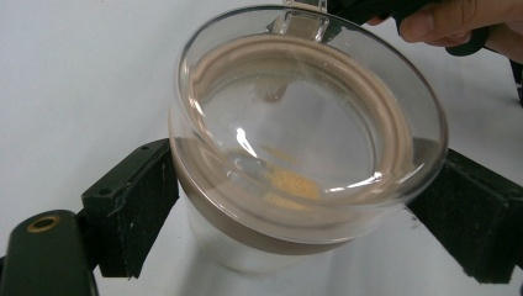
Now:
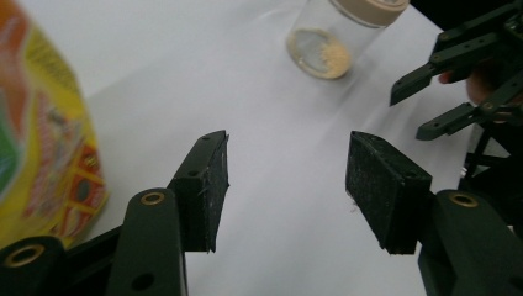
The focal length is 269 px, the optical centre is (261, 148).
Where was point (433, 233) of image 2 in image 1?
on the gripper
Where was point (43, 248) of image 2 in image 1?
on the gripper
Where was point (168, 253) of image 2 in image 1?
on the gripper
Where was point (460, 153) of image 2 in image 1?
out of view
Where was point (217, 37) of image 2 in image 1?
out of view
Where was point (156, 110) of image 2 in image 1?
out of view
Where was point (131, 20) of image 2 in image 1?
out of view
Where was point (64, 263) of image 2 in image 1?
on the gripper
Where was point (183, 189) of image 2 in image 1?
on the gripper
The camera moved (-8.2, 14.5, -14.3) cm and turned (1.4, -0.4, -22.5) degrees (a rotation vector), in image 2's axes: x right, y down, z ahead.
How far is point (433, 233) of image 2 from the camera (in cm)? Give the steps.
In image 1: it moves with the camera, so can't triangulate
Depth by eye ≈ 6.9 cm
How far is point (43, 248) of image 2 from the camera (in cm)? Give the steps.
In image 1: it moves with the camera, so can't triangulate
Depth by eye ≈ 5.5 cm
